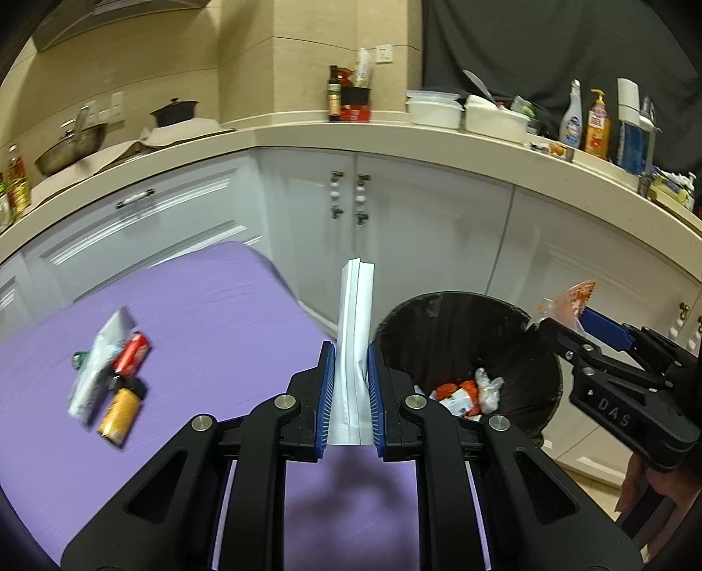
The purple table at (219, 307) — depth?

11.2 inches

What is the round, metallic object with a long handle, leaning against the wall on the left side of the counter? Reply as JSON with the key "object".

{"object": "pan"}

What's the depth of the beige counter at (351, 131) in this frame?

19.5 inches

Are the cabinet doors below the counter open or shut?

Shut

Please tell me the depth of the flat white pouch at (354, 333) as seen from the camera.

4.9 inches

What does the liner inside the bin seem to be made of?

It seems to be made of thin black plastic.

